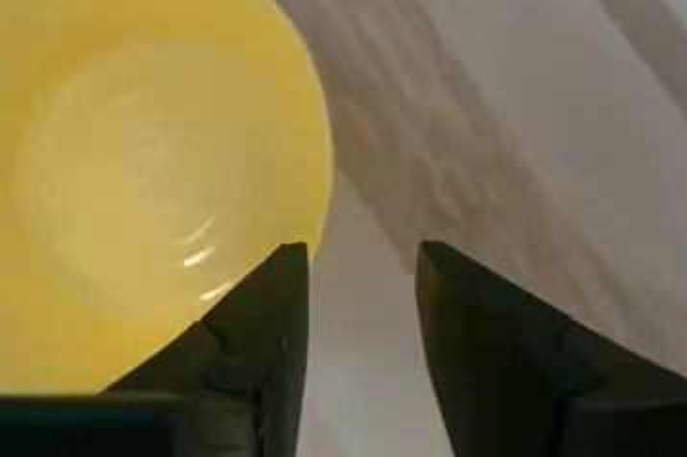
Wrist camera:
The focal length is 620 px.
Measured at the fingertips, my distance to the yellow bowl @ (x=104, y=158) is 3.9 in.
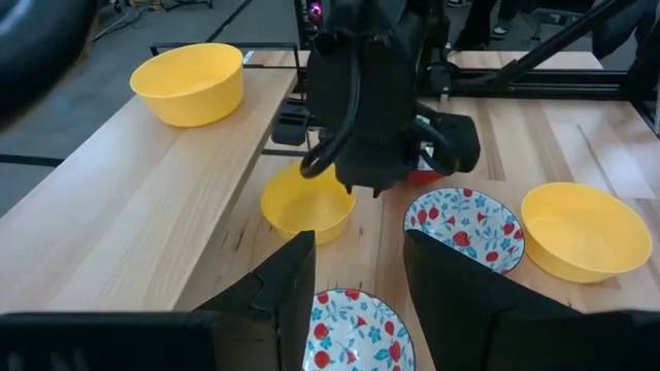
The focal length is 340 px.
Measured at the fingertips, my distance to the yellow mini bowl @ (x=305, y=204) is 14.0 in.
